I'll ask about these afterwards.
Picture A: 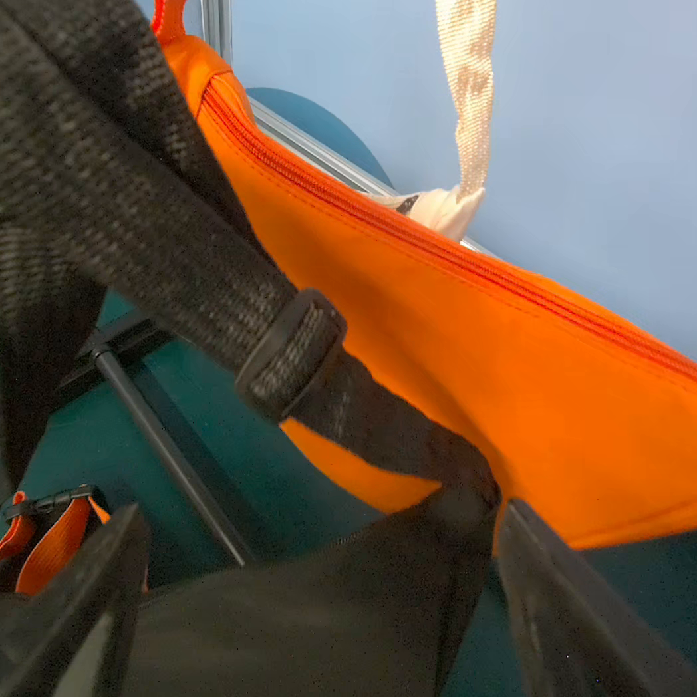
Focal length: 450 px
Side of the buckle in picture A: left.
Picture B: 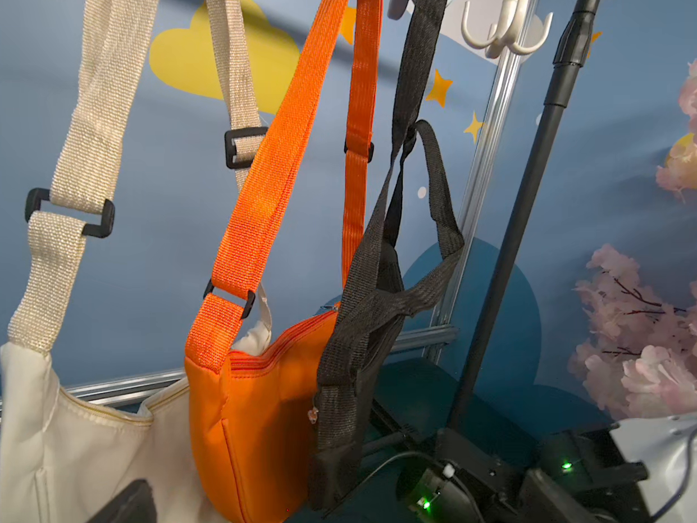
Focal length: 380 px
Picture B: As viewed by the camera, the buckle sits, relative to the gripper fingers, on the left.
